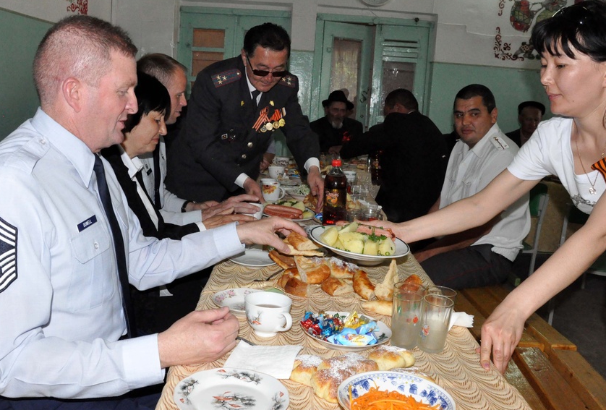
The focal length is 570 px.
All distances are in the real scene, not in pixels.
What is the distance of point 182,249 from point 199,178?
7.02 ft

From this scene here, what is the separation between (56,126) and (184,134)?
8.31ft

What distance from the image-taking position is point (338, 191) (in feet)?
9.29

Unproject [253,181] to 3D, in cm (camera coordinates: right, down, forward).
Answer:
(-30, -14, 341)

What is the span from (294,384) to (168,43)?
24.1 ft

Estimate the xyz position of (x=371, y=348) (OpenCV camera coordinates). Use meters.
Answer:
(0.17, 0.36, 1.44)

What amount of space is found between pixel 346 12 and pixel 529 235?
4.69 m

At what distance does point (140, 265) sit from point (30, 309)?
2.41 ft

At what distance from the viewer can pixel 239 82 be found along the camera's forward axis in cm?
397

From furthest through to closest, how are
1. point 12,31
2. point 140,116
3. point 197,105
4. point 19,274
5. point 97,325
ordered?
point 12,31 → point 197,105 → point 140,116 → point 97,325 → point 19,274

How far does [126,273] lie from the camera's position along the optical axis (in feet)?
5.61

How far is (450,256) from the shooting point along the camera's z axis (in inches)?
131

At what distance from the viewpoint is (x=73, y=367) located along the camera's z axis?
50.0 inches

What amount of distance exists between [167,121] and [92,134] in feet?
5.64

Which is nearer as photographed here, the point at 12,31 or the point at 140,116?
the point at 140,116

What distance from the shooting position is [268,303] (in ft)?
5.20

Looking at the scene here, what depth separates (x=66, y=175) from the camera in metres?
1.52

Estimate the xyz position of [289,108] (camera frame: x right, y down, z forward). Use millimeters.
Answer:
(-102, -741, 4346)

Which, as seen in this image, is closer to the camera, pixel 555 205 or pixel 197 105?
pixel 197 105

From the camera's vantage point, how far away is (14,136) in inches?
59.8

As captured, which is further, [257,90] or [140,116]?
[257,90]

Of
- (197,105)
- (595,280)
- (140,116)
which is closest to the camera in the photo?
(140,116)

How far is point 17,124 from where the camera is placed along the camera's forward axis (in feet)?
16.8
